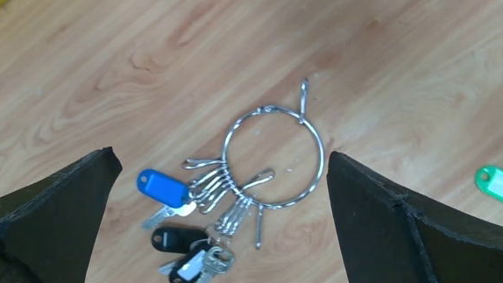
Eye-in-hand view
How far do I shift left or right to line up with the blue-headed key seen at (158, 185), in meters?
0.051 meters to the left.
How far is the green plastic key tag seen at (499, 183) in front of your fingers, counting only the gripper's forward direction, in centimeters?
5.9 centimeters.
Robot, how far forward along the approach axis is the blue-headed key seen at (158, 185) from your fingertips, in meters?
0.073 meters.
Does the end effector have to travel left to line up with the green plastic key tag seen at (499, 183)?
No.
